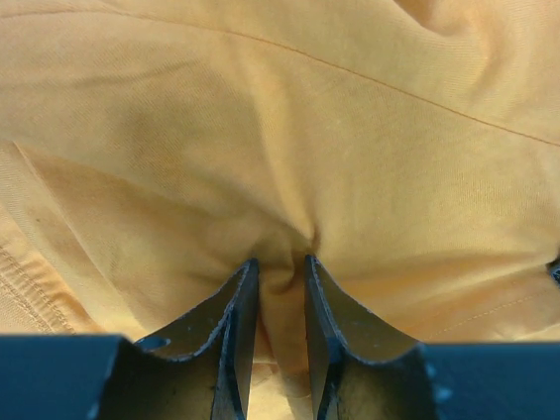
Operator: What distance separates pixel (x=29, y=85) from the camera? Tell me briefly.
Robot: Seen from the camera, pixel (x=29, y=85) lies at a depth of 11.3 cm.
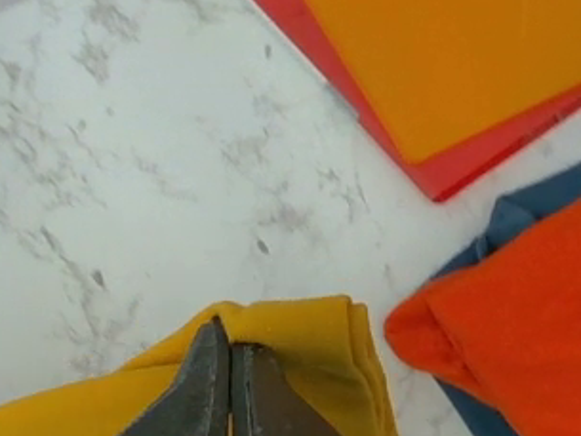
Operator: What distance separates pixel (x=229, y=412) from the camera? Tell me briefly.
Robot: Seen from the camera, pixel (x=229, y=412) lies at a depth of 10.1 cm.
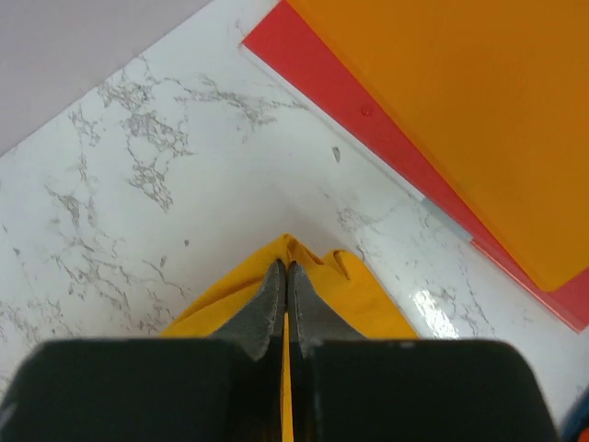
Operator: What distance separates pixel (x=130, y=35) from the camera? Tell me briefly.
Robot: Seen from the camera, pixel (x=130, y=35) lies at a depth of 29.9 cm.
